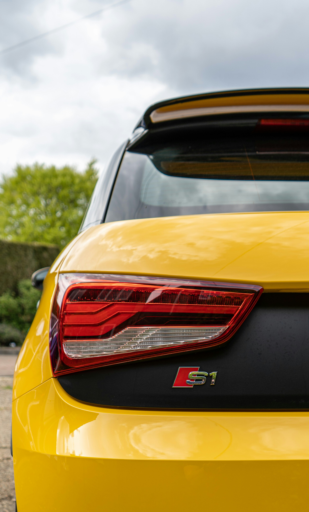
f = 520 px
How much length does the s1 badge at 192,377 have? Answer in centimetres. Tell me briefly.
=> 7.6 cm.
Give an estimate of the distance between the s1 badge at 192,377 and the tail light red lens at 140,318. Answer in centimetres. Tell me briefly.
=> That's roughly 14.4 cm.
